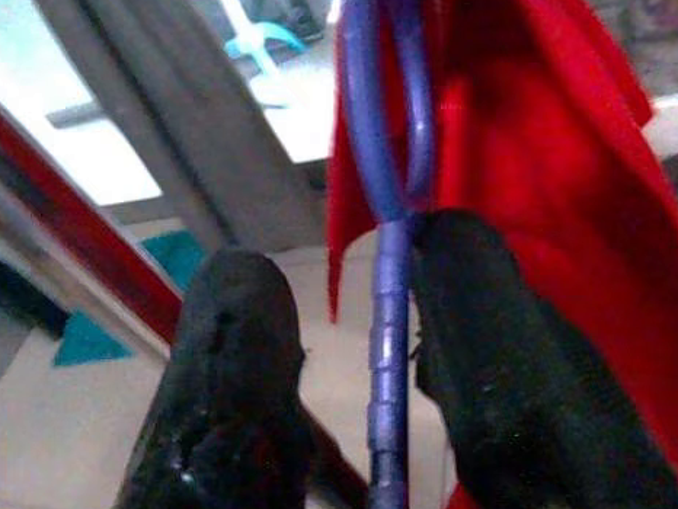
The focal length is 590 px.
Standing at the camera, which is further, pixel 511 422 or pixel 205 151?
pixel 205 151

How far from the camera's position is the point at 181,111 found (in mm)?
872

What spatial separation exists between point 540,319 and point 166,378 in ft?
0.146

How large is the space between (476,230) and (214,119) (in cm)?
84.9

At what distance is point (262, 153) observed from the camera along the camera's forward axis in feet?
3.073

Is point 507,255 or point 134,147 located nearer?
point 507,255

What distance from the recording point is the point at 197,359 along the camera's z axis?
0.068m

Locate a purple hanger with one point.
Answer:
[389, 313]

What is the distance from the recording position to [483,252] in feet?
0.273

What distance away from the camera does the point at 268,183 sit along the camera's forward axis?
99.1 cm

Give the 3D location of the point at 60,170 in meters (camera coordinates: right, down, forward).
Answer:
(-0.059, -0.018, 0.120)

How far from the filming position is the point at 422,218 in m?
0.097

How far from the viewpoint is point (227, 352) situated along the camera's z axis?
70mm

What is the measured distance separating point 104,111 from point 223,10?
246 mm

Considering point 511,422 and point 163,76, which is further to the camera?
point 163,76

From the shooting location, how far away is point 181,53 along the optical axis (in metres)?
0.800

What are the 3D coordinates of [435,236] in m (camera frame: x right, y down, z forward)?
(0.015, -0.003, 0.090)

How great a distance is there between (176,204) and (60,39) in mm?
341
